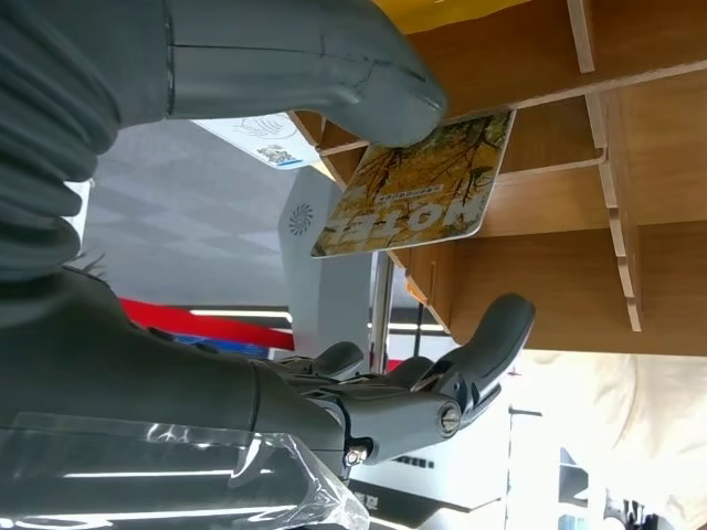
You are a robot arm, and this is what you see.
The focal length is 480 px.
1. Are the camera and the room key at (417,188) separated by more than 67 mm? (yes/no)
yes
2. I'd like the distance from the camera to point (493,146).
about 12.6 cm
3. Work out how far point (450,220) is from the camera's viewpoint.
about 11.3 cm
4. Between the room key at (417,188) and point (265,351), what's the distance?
about 106.3 cm
